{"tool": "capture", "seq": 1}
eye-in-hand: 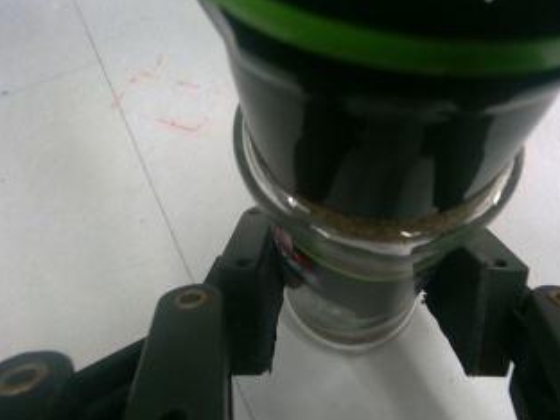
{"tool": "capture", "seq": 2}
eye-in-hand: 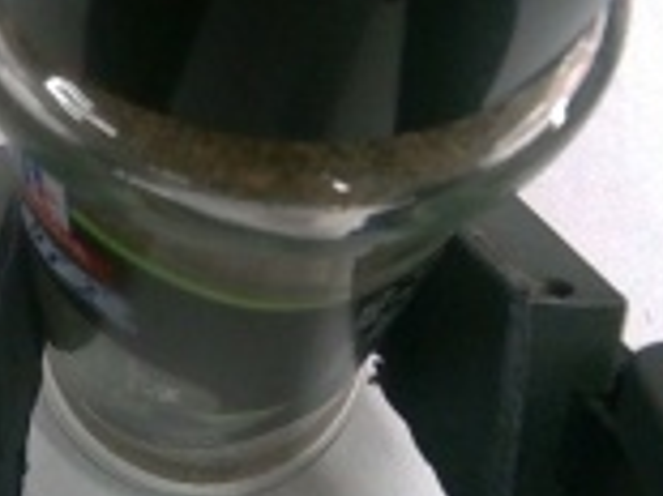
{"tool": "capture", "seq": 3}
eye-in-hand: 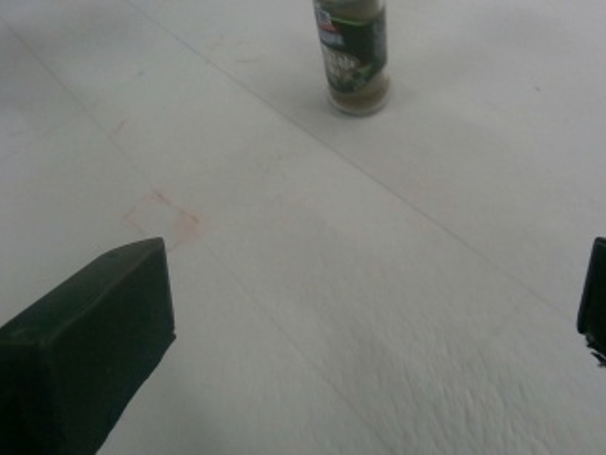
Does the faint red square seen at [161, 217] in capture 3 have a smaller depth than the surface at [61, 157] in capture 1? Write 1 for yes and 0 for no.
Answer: 0
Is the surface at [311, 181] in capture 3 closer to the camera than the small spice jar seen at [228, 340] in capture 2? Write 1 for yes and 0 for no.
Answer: 0
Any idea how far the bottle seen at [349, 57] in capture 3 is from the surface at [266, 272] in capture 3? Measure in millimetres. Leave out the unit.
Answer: 122
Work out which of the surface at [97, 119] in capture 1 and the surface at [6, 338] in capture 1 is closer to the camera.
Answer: surface at [6, 338] in capture 1
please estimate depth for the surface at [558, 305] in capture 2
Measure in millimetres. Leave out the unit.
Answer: 73
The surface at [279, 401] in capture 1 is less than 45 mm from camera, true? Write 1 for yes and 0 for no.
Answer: 0
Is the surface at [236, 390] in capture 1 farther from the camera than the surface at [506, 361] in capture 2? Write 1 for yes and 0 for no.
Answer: 1
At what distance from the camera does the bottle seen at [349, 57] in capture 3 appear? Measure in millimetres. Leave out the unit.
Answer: 220
